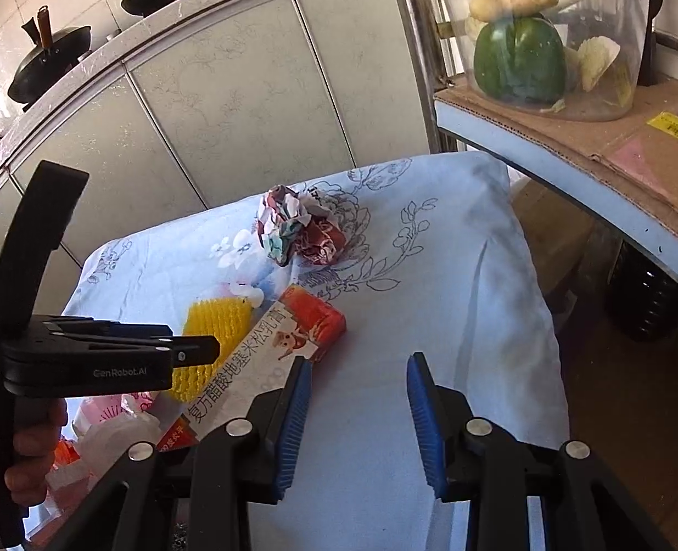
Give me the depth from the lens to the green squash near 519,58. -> around 21.1 centimeters
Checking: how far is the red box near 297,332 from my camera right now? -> around 18.5 centimeters
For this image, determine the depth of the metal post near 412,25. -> around 28.7 centimeters
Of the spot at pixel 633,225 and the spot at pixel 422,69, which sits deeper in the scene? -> the spot at pixel 422,69
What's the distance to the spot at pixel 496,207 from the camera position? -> around 21.9 centimeters
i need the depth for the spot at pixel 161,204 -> around 73.9 centimeters
